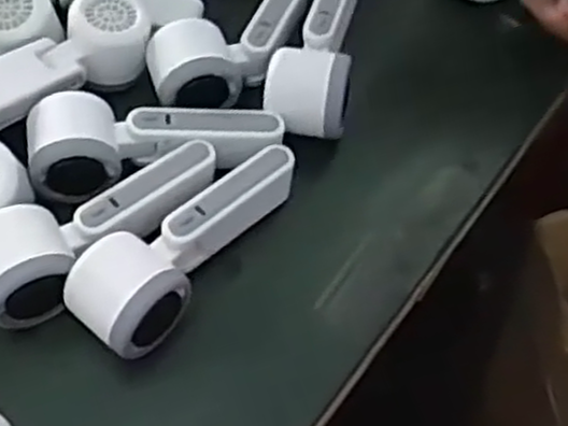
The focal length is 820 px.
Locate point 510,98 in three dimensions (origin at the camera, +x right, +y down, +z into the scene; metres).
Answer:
(0.184, -0.093, 0.676)

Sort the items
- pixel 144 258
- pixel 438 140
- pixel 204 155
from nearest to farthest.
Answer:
pixel 144 258
pixel 204 155
pixel 438 140

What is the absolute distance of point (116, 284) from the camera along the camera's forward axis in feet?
1.52

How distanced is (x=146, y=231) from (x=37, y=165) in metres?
0.08

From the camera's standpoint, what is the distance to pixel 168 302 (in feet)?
1.57

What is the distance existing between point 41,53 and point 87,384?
0.23 meters

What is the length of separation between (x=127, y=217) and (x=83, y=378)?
10.0 cm

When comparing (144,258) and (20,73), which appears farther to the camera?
(20,73)

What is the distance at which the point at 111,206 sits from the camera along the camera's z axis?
19.53 inches

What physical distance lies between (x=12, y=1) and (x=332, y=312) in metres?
0.31

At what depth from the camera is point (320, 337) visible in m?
0.51

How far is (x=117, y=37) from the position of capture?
1.880 feet

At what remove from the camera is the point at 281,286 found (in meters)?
0.53

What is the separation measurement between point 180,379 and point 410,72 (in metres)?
0.29

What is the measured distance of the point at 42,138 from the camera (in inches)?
20.24

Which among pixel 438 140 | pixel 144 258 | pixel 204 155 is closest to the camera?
pixel 144 258

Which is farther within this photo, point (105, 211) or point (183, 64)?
point (183, 64)

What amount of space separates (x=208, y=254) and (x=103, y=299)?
78mm

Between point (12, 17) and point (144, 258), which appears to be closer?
point (144, 258)

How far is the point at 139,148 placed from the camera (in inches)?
21.71

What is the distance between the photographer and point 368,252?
54.1cm

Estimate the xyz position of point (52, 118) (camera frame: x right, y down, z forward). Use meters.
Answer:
(-0.149, -0.060, 0.521)

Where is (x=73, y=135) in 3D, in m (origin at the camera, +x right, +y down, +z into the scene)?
(-0.133, -0.049, 0.513)
